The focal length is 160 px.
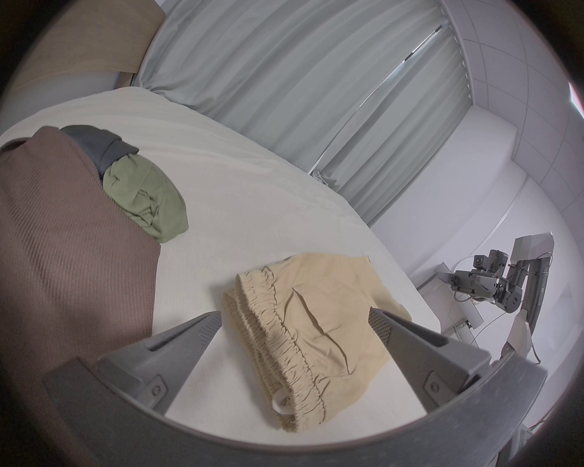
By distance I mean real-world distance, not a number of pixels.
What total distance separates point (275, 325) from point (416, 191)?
2404mm

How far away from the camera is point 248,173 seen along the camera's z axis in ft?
1.459

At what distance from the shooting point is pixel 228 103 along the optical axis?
2.507 ft

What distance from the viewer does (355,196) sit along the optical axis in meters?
1.726

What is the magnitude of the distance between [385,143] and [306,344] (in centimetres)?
176.6

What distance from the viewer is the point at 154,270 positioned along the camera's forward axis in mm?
117

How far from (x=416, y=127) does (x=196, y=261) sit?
2093 mm

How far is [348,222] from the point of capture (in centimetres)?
84.1

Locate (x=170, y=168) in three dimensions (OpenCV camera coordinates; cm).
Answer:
(-22.5, -12.3, 23.7)

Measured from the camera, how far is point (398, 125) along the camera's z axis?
113.4 centimetres

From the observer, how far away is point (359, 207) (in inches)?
71.76

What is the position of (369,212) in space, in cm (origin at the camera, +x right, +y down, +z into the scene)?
(101.9, -28.9, 193.3)

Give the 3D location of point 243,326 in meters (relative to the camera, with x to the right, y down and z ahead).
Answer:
(-0.045, 0.087, 0.131)

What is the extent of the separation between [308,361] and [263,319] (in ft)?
0.187

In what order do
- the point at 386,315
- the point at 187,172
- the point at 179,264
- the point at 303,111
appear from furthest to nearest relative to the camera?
1. the point at 303,111
2. the point at 187,172
3. the point at 179,264
4. the point at 386,315

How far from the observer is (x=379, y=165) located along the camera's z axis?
146.1 centimetres

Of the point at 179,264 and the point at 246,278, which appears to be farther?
the point at 179,264

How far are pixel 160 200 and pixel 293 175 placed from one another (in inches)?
31.20

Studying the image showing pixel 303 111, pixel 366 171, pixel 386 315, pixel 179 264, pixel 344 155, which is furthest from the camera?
pixel 366 171

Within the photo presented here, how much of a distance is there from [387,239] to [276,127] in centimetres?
193.1

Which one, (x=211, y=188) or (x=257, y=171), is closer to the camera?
(x=211, y=188)

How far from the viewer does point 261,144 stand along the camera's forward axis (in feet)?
3.401

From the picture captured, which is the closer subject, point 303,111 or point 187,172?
point 187,172
